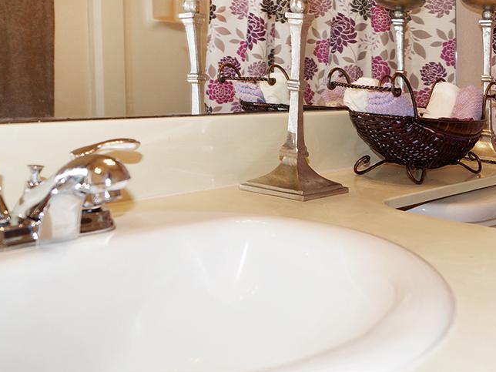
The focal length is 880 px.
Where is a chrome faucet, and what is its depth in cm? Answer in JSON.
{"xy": [39, 199], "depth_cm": 82.3}
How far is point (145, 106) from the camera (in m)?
1.11
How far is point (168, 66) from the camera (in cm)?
113.7
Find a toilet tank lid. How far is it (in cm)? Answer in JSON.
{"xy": [488, 202], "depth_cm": 131.6}
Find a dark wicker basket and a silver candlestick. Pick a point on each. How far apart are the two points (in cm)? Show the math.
Dark wicker basket: at (413, 135), depth ≈ 121.3 cm
Silver candlestick: at (294, 141), depth ≈ 115.8 cm
Offset in the image plane ≈ 16.3 cm
Depth offset = 121.3 - 115.8 = 5.5 cm
Straight-line distance = √(offset in the image plane² + depth offset²) = √(16.3² + 5.5²) = 17.2 cm
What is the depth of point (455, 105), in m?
1.40
